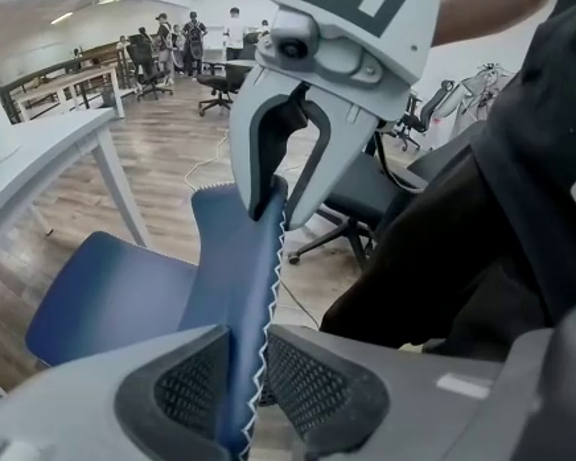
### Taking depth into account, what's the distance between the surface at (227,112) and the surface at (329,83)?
about 2734 millimeters

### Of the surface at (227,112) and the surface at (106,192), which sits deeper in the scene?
the surface at (227,112)

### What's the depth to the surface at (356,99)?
about 110 millimeters

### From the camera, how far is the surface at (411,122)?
about 2267 millimeters

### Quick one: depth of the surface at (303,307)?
about 898 millimeters

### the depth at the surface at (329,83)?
about 110 millimeters

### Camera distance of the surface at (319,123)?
about 128 millimeters

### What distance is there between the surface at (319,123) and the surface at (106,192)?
about 1642 millimeters

